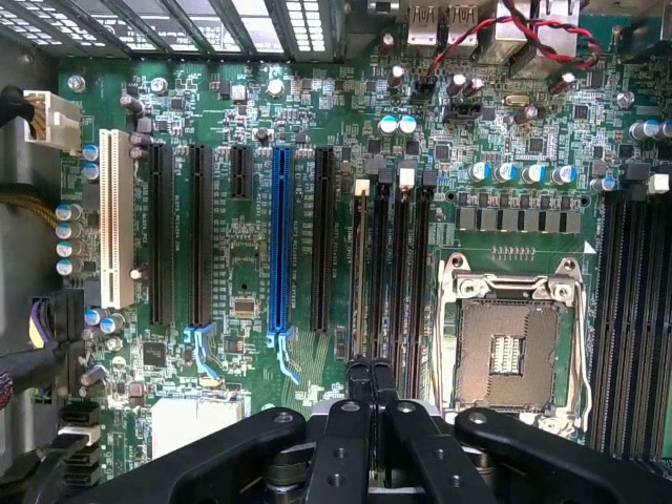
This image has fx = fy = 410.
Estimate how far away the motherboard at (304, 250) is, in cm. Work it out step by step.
True size ≈ 27.2 cm
Edge pixels: (59, 270), (603, 227)
Size in the image = √((603 - 59)² + (270 - 227)²) = 546 px
Distance = focal length × true size / size in the image = 410 × 27.2 / 546 = 20.4 cm
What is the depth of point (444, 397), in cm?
21.1
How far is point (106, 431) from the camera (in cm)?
22.0
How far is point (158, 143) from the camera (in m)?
0.20
